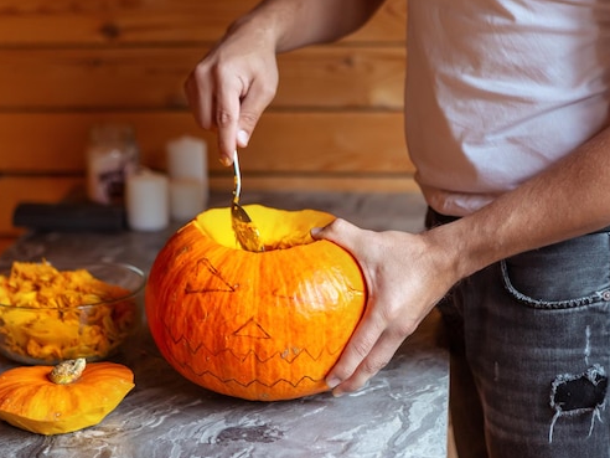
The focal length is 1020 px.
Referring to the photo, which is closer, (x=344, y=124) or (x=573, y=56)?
(x=573, y=56)

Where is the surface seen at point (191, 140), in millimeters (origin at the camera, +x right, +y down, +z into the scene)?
(-212, -164, 1904)

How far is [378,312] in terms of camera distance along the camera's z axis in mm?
1034

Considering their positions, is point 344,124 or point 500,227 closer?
point 500,227

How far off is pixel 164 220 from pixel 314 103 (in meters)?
0.37

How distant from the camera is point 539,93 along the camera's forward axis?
1.08 m

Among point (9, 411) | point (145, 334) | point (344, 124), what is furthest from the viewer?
point (344, 124)

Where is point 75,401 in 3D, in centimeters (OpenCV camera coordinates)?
(-23, 17, 102)

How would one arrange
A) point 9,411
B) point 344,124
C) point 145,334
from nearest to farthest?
1. point 9,411
2. point 145,334
3. point 344,124

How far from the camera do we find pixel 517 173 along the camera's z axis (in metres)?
1.11

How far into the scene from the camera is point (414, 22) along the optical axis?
48.2 inches

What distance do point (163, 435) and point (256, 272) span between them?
0.19 metres

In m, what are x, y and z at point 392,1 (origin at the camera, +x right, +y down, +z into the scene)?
(0.16, -0.41, 1.87)

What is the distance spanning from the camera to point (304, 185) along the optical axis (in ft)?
6.56

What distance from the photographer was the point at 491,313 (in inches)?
45.3

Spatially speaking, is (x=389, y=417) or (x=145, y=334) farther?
(x=145, y=334)

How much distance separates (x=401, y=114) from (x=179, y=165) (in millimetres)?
428

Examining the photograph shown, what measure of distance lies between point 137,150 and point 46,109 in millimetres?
224

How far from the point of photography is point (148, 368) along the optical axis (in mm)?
1198

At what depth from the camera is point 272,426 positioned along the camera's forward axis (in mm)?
1055

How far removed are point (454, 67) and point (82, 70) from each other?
3.34 feet

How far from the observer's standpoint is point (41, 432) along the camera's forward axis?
1.03 meters

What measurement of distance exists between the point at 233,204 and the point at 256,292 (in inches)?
5.5
